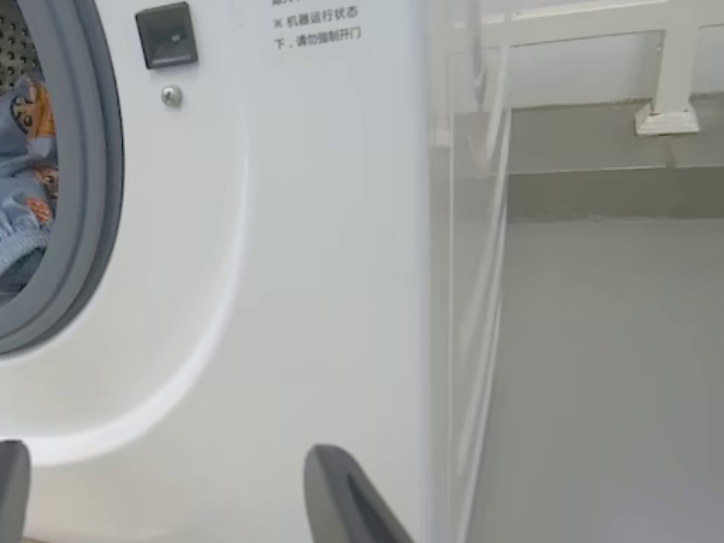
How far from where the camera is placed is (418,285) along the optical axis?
27.6 cm

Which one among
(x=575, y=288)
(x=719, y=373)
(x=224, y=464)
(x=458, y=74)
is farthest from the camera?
(x=575, y=288)

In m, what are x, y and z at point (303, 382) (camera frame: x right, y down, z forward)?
(-0.024, 0.049, 0.311)

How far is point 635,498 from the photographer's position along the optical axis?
62.6 cm

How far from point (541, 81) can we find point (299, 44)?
89.8 cm

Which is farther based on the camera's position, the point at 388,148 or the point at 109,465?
the point at 109,465

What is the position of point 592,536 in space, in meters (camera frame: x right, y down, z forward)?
(0.175, 0.208, 0.592)

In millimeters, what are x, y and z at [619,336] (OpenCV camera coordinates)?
(255, 72, 814)

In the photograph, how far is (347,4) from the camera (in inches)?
9.09

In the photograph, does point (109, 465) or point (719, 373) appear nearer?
point (109, 465)

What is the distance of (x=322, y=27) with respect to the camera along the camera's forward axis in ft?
0.770

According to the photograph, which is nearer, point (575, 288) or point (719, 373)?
point (719, 373)

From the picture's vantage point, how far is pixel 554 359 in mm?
790

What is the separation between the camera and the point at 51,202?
0.427 m

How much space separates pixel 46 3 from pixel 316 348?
176 mm

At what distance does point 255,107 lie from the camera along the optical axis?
0.251 meters

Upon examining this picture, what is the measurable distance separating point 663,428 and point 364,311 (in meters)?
0.500

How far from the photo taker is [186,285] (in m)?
0.316

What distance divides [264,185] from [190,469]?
0.576 ft

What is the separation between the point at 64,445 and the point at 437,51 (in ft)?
0.981

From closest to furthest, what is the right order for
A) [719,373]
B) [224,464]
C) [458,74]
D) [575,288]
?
1. [458,74]
2. [224,464]
3. [719,373]
4. [575,288]

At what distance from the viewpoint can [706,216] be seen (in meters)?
0.992

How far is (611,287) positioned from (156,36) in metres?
0.732
